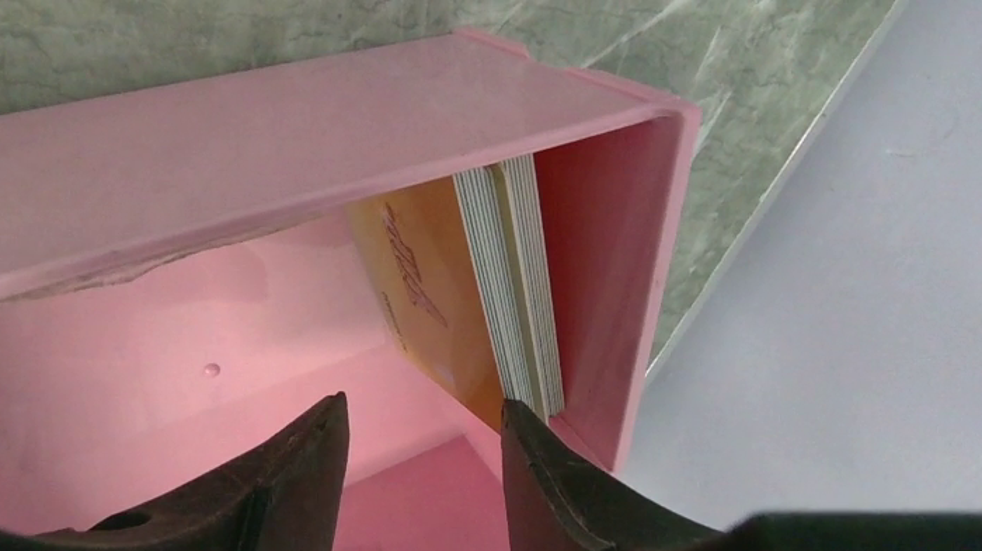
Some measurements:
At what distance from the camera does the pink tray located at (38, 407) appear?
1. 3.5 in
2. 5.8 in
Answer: 2. 5.8 in
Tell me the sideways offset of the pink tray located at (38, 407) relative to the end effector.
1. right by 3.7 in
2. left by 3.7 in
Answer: 2. left by 3.7 in
